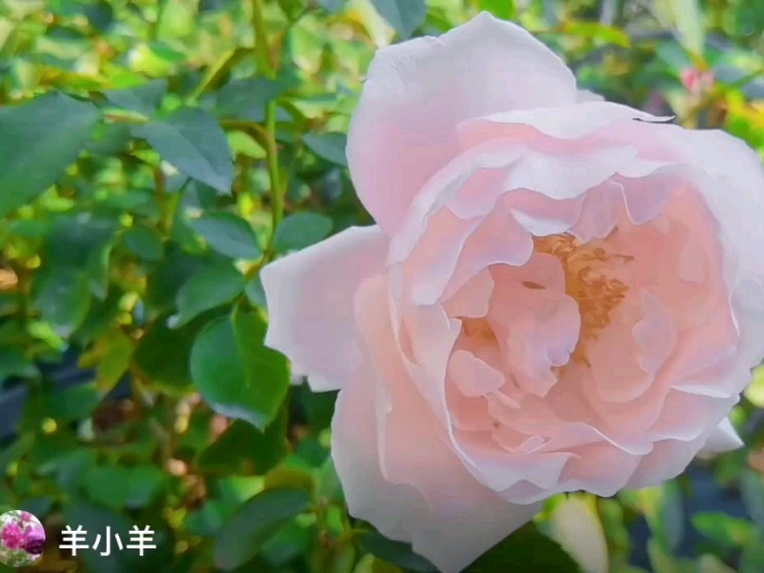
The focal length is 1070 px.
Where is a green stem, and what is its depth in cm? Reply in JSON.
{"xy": [273, 168], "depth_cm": 28.7}
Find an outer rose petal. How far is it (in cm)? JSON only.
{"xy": [405, 504], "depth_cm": 22.3}
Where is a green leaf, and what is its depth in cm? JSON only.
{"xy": [23, 153], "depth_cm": 24.5}
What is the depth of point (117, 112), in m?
0.267
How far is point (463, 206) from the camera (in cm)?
20.5
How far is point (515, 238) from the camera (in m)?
0.211
